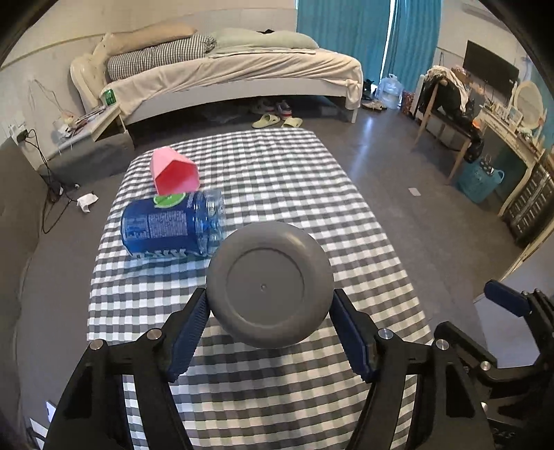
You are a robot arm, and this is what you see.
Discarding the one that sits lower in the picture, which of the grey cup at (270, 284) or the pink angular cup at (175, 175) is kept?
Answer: the pink angular cup
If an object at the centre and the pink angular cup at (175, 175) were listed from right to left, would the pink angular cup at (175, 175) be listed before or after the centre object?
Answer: after
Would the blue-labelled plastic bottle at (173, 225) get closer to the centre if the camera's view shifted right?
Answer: no
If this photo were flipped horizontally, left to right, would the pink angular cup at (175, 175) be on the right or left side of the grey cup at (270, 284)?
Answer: right
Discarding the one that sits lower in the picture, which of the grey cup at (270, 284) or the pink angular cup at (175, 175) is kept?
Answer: the pink angular cup
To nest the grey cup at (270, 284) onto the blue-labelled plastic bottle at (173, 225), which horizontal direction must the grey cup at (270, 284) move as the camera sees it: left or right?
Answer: left
